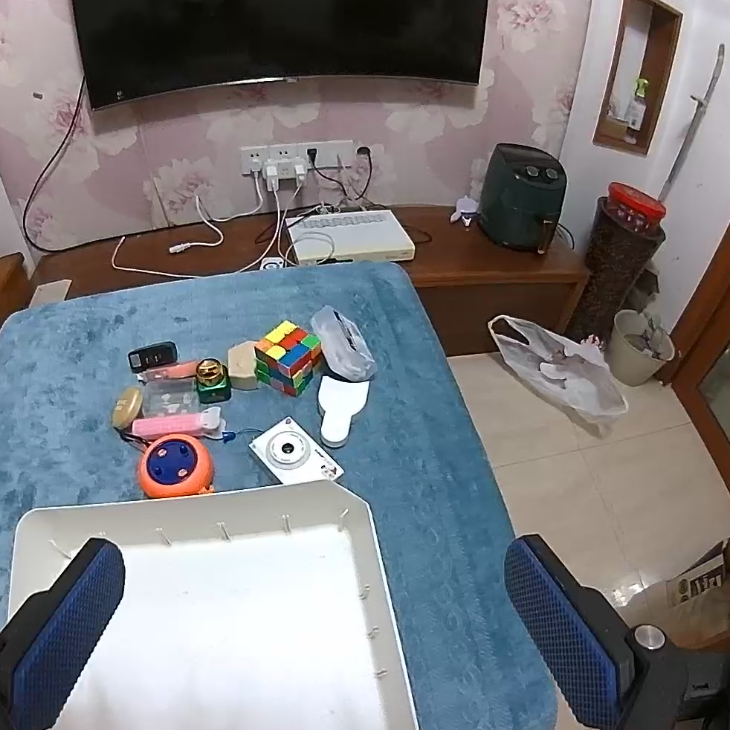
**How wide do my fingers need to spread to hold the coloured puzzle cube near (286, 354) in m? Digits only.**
0.071

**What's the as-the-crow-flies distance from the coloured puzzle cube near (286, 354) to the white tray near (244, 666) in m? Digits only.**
0.318

